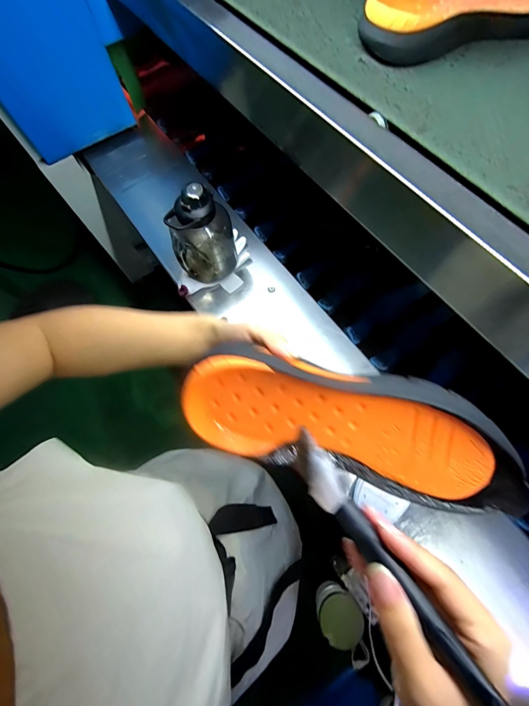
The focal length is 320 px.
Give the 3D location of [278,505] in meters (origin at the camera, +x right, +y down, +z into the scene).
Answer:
(0.032, 0.319, 0.696)

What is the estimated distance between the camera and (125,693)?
157mm

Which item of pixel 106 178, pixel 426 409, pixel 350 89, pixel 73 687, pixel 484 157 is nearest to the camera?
pixel 73 687

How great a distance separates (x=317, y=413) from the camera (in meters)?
0.295

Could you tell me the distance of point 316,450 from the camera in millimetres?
222

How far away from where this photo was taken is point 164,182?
3.020ft

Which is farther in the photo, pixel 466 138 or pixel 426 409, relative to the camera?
pixel 466 138

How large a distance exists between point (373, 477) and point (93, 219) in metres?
1.235

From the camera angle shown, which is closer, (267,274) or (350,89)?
(350,89)

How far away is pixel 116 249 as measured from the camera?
50.82 inches

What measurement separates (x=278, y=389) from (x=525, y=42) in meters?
0.524

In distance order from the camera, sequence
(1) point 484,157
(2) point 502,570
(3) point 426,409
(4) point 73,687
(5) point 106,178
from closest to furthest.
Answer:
(4) point 73,687, (3) point 426,409, (1) point 484,157, (2) point 502,570, (5) point 106,178

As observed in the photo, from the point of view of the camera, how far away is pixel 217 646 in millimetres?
222

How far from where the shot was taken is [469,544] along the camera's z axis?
1.869ft

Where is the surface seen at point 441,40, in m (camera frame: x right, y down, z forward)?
(0.206, -0.362, 0.354)

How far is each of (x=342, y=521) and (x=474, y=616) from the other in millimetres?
76

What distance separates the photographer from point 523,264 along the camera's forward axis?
0.279 m

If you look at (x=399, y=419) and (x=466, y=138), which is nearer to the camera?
(x=399, y=419)

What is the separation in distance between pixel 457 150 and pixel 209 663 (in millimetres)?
485

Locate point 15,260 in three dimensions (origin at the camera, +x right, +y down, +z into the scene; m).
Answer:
(-1.154, -0.431, 1.519)

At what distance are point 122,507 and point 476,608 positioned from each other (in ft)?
0.726

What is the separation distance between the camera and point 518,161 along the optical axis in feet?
1.041

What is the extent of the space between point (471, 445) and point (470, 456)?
0.038 ft
